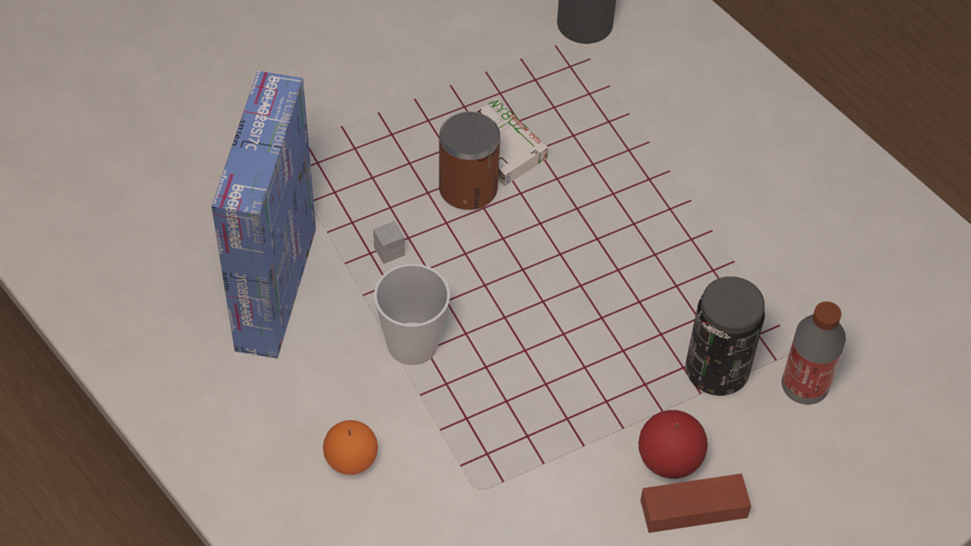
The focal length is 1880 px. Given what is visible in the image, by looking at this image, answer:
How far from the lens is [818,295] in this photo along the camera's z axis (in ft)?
7.475

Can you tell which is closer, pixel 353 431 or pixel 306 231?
pixel 353 431

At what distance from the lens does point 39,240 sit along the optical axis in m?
2.296

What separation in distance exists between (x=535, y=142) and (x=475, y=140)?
13.2 centimetres

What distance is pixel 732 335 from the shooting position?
2.085 m

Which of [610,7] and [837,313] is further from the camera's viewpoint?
[610,7]

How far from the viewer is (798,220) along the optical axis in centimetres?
234.2

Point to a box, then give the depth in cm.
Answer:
(265, 214), 200.4 cm

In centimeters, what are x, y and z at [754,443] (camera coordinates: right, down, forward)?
(30.8, 19.5, 216.0)

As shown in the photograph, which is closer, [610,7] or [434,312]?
[434,312]

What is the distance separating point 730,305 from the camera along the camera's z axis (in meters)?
2.088

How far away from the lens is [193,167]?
93.13 inches

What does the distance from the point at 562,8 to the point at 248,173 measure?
2.085 feet

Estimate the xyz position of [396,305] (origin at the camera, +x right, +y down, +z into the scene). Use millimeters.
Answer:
(-104, 38, 2203)

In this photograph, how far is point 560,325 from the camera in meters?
2.243

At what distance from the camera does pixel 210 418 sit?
2161 millimetres

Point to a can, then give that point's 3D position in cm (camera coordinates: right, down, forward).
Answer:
(469, 160), at (-1.9, -13.5, 224.9)

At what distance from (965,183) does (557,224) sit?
1492 mm

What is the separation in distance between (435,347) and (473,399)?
2.98 inches
